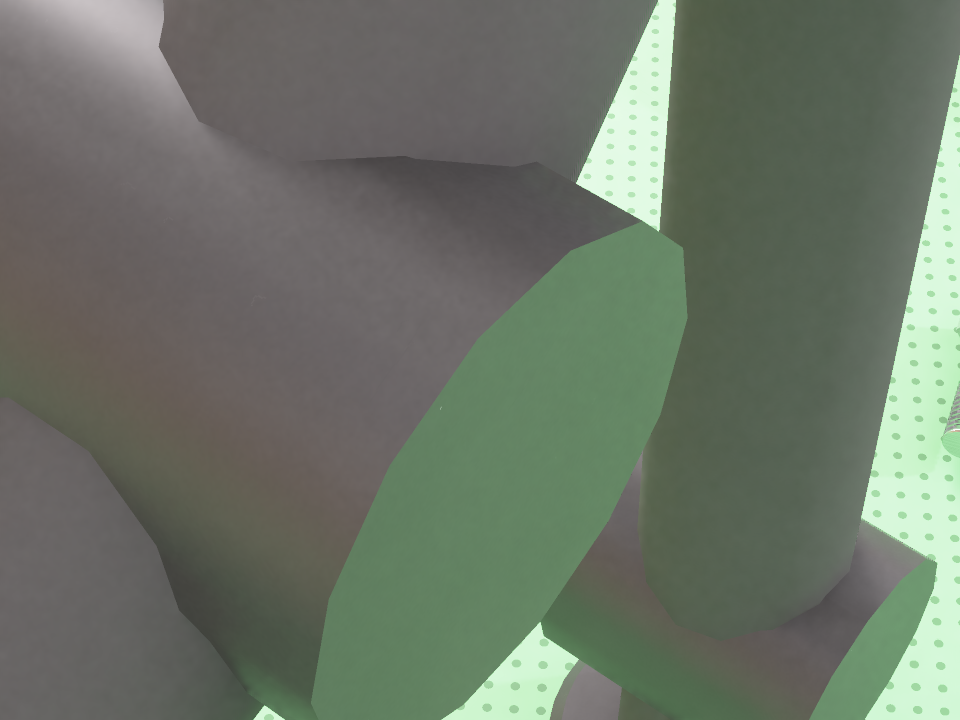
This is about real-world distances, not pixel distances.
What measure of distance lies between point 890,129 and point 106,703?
0.793 feet

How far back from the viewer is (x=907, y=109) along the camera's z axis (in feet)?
1.495

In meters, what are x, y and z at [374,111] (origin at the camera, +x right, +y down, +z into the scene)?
(-0.013, -0.030, 0.271)

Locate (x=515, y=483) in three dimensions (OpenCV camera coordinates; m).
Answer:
(0.004, 0.016, 0.286)

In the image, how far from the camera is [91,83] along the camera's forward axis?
27.9cm

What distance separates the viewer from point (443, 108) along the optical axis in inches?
10.72

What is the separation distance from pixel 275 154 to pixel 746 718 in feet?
1.234

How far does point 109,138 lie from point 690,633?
1.219 ft

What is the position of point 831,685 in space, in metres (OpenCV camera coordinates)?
(0.093, 0.087, 0.604)

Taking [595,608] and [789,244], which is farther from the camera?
[595,608]

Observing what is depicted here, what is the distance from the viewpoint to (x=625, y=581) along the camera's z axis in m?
0.625

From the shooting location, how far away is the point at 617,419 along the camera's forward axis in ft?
1.000

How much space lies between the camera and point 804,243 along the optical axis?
483mm

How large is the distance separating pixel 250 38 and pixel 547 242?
4.5 centimetres

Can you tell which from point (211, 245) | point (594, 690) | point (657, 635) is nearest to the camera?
point (211, 245)

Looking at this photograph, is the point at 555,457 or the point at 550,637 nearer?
the point at 555,457

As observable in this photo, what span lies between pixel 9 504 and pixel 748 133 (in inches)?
9.03

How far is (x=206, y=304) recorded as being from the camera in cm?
26.4

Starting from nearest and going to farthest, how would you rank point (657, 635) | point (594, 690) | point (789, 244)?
point (789, 244) < point (657, 635) < point (594, 690)

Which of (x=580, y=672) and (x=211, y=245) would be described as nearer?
(x=211, y=245)

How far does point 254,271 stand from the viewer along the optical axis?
0.864 ft

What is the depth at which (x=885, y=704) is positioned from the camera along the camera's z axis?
0.760 m

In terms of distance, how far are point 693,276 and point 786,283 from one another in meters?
0.025
